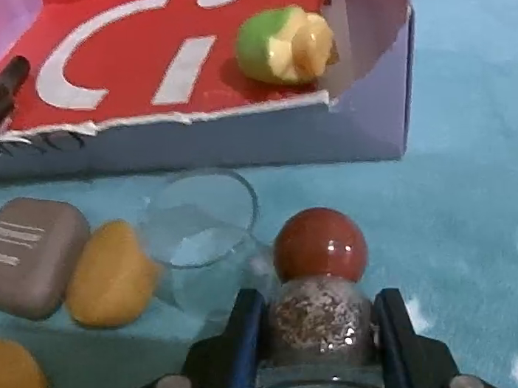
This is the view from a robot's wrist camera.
Prompt: Give me the width of the green toy at pixel 285,47, please.
1. 0.021m
2. 0.045m
3. 0.099m
Response: 2. 0.045m

Prompt: I'd like to know which is nearer the camera: the grey case or the green toy at pixel 285,47.
1. the grey case
2. the green toy
Response: 1. the grey case

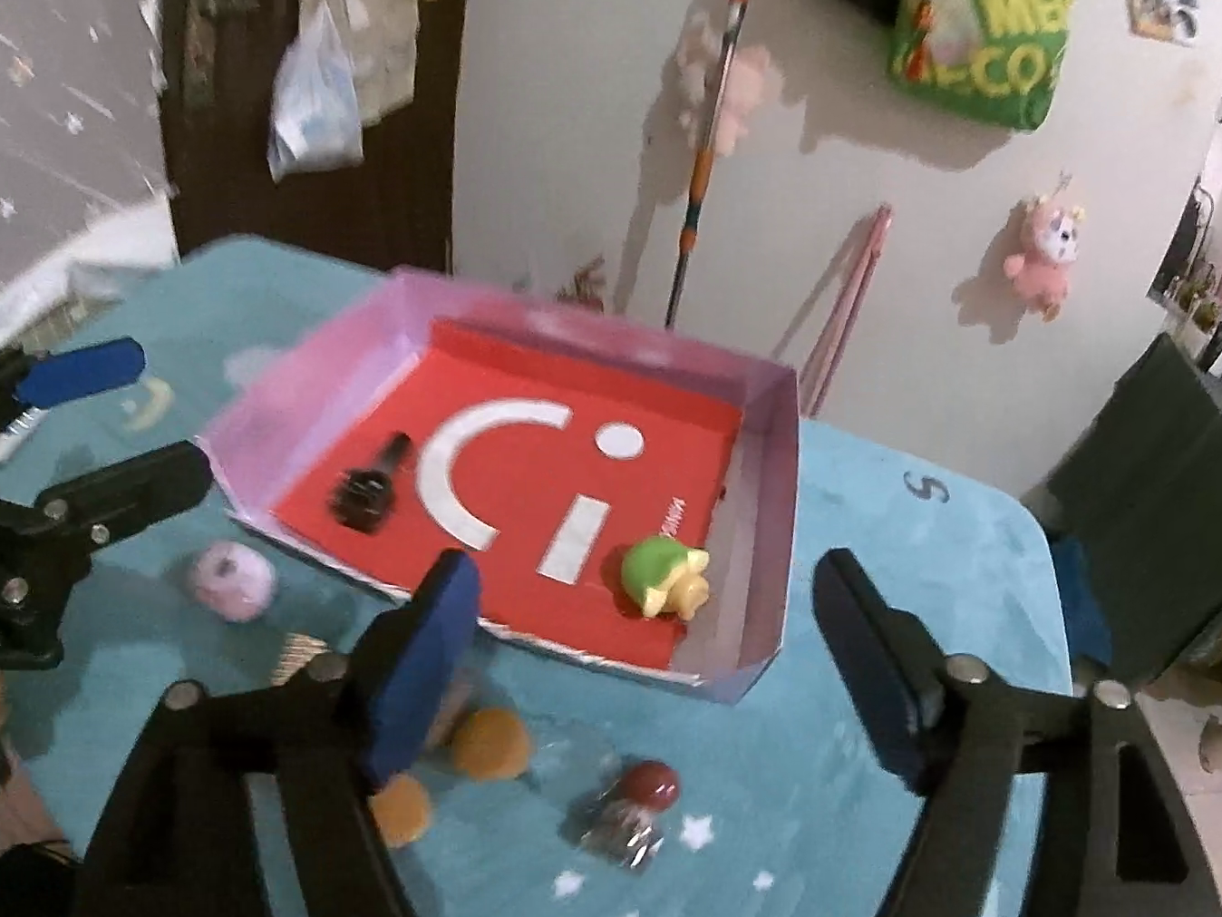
Prompt: I'd like to know which is nearer the camera: the green toy at pixel 660,570 or the pink brush at pixel 826,353.
1. the pink brush
2. the green toy
Response: 2. the green toy

